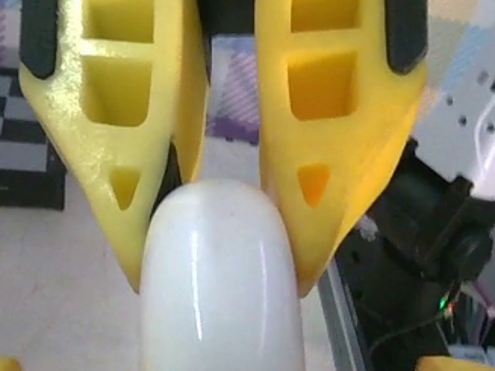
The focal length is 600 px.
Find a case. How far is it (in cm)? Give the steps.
Location: (220, 349)
Opposite edges: (140, 353), (303, 353)
Size in the image = 303 - 140 = 163 px
True size ≈ 2.0 cm
Depth = focal length * true size / size in the image = 600 * 2.0 / 163 = 7.4 cm
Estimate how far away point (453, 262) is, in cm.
39.9
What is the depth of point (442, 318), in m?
0.50
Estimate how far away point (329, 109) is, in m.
0.10
